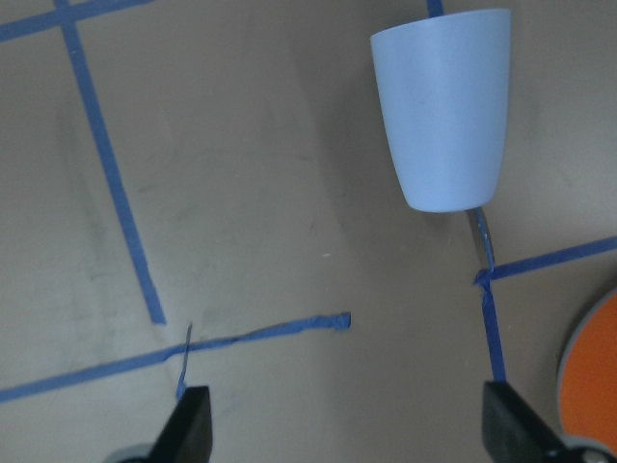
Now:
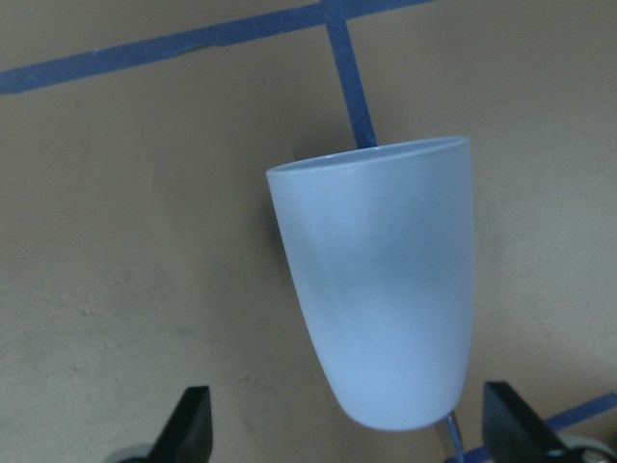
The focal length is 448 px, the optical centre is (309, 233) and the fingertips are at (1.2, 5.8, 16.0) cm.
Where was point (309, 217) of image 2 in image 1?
[396, 60]
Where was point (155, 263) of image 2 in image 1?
[288, 109]
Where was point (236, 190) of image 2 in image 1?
[346, 59]
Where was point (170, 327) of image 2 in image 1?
[295, 154]
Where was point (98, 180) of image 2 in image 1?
[256, 50]
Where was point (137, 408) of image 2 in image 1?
[272, 206]
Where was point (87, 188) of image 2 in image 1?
[248, 55]
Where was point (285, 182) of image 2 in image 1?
[382, 40]
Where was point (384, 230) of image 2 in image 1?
[445, 65]
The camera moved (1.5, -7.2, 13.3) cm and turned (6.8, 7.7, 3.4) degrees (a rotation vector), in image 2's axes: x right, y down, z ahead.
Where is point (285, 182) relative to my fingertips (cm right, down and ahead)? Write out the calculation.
Match in image 1: (382, 40)
Lens distortion: small
Corrected for the turn = (382, 40) rotated by (-6.8, -7.7, -3.4) degrees = (310, 100)
Shift in y = 100 - 182 = -82 px
Pixels from centre = 100 - 233 = -133 px
Depth = (focal length * move down - pixels from centre * move ahead) / shift = (448 * (-7.2) - (-133) * 13.3) / (-82) = (-3225.6 - (-1768.9)) / (-82) = -1456.7 / (-82) = 17.8 cm
Right of the camera = (x - centre x) * depth / focal length = (285 - 309) * 17.8 / 448 = -1.0 cm
Down from the camera = (y - centre y) * depth / focal length = (182 - 233) * 17.8 / 448 = -2.0 cm
From the fingertips = (right, down, depth) - fingertips = (-1.0, -2.0, 17.8) - (1.2, 5.8, 16.0) = (-2.2, -7.8, 1.8) cm
Between the fingers? no
